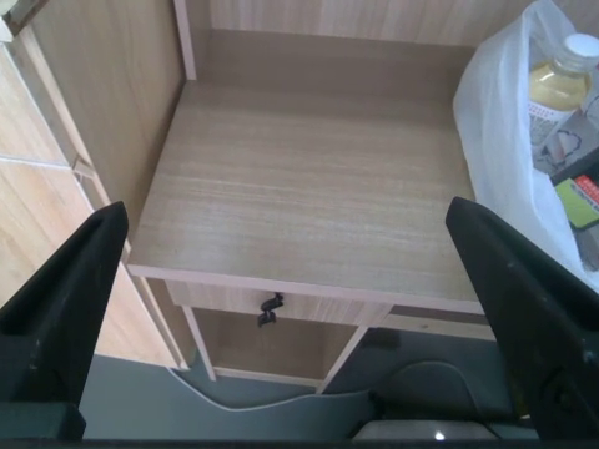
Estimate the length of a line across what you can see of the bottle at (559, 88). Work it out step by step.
Physical span: about 5.9 cm
Edge pixels: (535, 66), (579, 107)
Span in pixels = sqrt((579 - 535)^2 + (107 - 66)^2) = 60 px
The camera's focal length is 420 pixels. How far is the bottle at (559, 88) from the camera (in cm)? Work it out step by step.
Distance from the camera = focal length * physical span / span in pixels = 420 * 5.9 / 60 = 41.3 cm
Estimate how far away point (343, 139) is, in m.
0.550
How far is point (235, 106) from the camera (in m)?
0.581
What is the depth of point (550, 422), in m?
0.084
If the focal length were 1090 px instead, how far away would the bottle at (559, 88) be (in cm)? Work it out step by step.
Distance from the camera = focal length * physical span / span in pixels = 1090 * 5.9 / 60 = 107.2 cm
